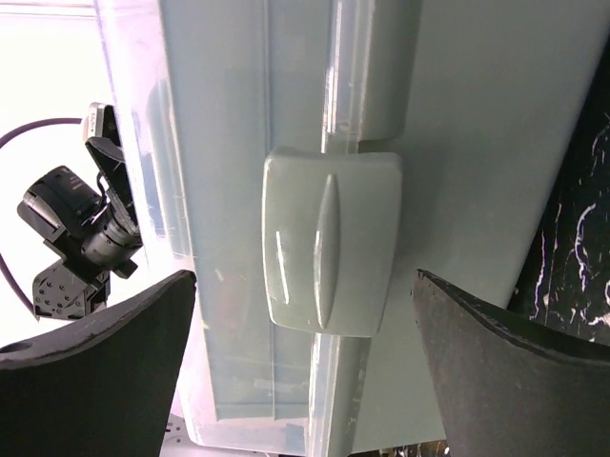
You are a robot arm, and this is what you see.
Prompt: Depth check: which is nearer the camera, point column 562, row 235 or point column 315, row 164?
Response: point column 315, row 164

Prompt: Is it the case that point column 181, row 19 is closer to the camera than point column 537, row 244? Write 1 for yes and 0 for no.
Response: 1

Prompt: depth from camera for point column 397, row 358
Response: 8.9 inches

